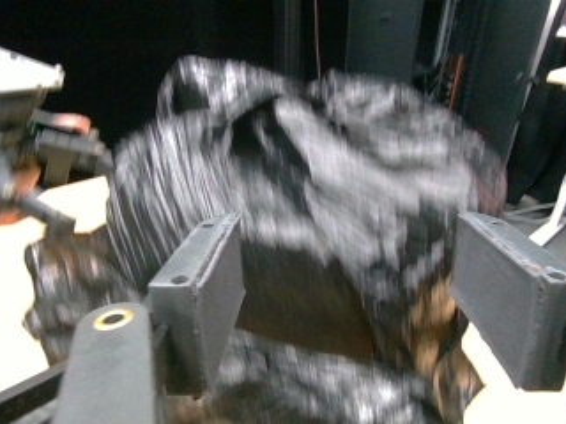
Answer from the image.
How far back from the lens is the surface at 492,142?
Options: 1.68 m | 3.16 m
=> 1.68 m
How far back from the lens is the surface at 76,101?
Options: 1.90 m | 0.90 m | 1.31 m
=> 1.31 m
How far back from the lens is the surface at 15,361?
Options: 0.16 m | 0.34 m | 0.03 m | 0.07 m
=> 0.34 m
